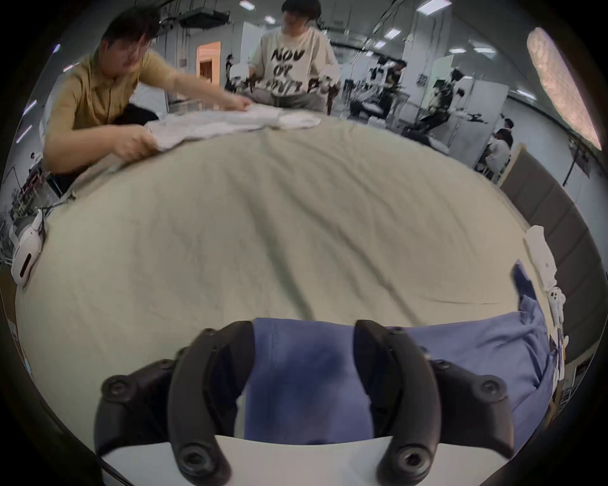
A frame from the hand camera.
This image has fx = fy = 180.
Between the surface at x=423, y=196 and the surface at x=427, y=270, how far is it in m? around 0.187 m
Judging from the image, how far is the surface at x=437, y=148 from the surface at x=295, y=302 in m? around 2.692 m
what is distance of the surface at x=181, y=320 to the camera
Answer in m. around 0.113 m
